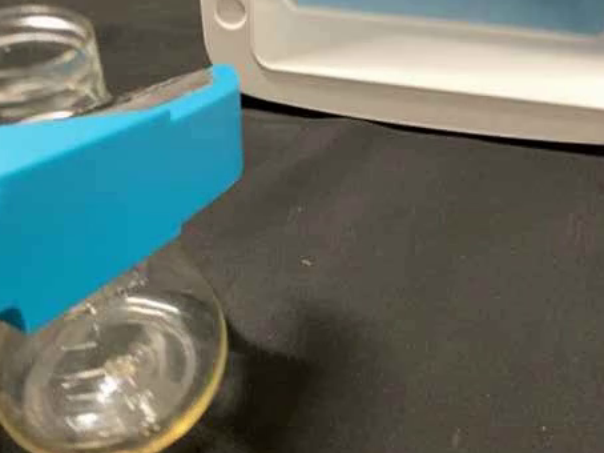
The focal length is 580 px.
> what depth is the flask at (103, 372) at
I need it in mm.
198 mm
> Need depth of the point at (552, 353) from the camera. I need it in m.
0.240 m
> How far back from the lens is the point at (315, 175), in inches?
12.3 in
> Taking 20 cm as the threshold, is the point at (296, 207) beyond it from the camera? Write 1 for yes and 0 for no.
1
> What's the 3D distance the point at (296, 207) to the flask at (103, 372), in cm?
13.0 cm
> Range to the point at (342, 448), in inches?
8.3 in
